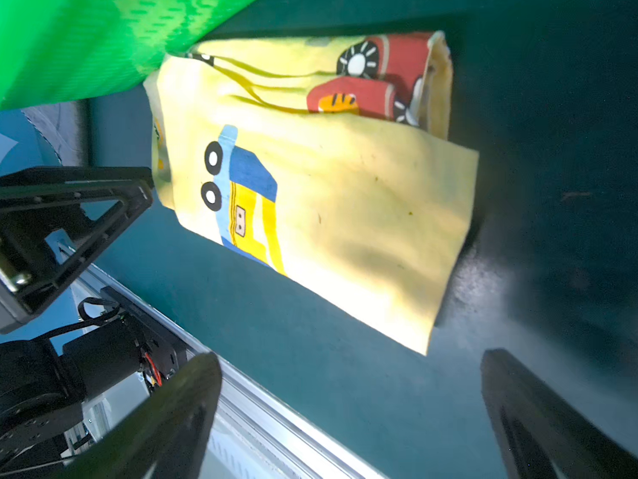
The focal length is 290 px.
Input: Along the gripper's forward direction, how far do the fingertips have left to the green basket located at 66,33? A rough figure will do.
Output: Around 8 cm
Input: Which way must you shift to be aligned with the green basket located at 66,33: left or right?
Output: Left
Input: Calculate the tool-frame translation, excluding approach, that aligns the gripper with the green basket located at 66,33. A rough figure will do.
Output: Left 12 cm, up 10 cm
